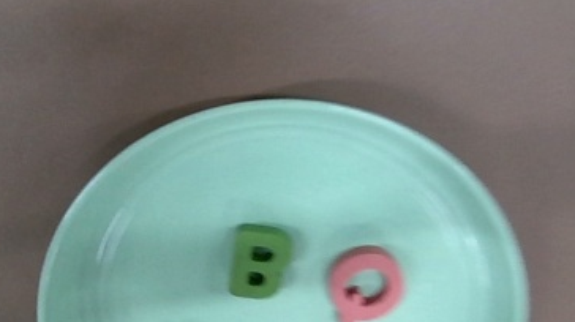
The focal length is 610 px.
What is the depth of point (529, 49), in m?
0.239
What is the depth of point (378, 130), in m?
0.227
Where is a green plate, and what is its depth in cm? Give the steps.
Position in the image: (343, 177)
Edges: (40, 310), (526, 310)
Size in pixels = 526 − 40 = 486 px
Real size ≈ 19.6 cm
Depth = focal length × real size / size in pixels = 610 × 19.6 / 486 = 24.6 cm
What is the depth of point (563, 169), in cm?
25.6
